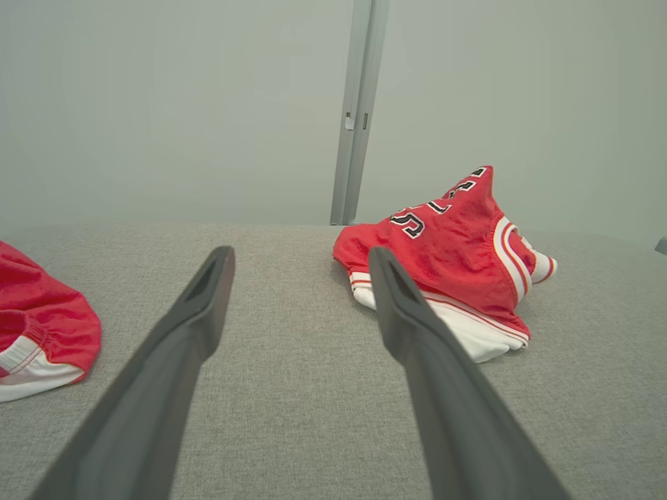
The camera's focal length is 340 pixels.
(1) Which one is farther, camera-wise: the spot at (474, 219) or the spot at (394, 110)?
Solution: spot at (394, 110)
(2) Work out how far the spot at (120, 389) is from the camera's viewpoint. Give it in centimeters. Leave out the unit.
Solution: 5.8
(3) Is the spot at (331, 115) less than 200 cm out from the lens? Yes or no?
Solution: Yes
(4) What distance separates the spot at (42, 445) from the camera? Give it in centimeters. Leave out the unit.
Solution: 18.7
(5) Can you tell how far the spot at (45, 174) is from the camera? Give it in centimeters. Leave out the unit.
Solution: 66.2
